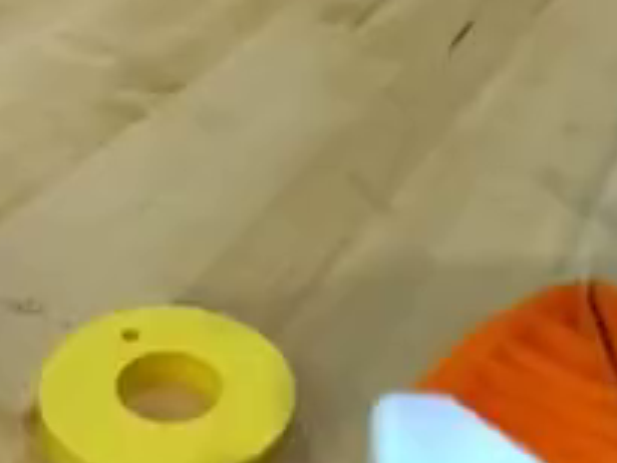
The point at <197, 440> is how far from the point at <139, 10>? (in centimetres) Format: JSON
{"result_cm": 38.8}
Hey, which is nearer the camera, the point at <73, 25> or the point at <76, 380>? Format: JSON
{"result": "point at <76, 380>"}
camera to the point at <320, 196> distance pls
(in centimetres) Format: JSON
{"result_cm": 52.5}
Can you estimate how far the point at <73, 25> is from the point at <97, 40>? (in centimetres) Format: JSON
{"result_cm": 2.4}
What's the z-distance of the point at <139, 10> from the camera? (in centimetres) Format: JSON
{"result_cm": 68.6}
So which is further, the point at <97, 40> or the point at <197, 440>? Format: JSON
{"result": "point at <97, 40>"}
